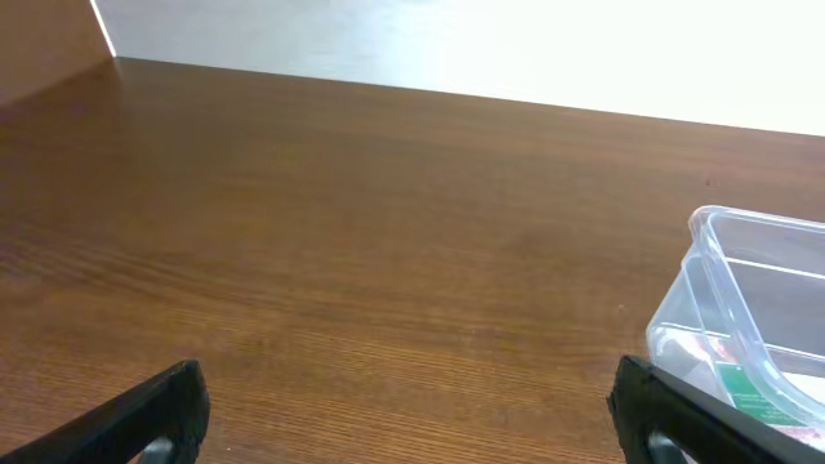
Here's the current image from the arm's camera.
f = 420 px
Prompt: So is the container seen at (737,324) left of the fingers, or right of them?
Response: right

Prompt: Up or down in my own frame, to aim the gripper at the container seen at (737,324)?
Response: down

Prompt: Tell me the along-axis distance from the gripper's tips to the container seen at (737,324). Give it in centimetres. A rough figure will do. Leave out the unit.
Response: 8

